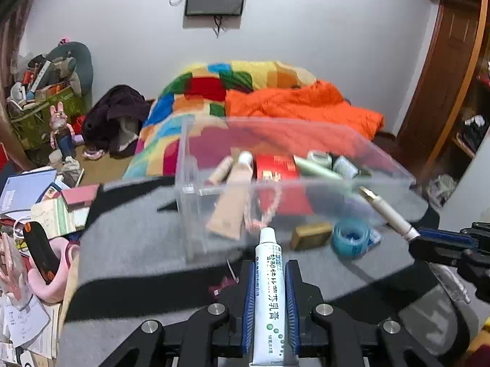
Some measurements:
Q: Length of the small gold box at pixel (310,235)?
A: about 1.7 inches
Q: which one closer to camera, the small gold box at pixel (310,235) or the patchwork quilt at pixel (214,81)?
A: the small gold box
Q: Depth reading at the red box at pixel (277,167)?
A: about 11.0 inches
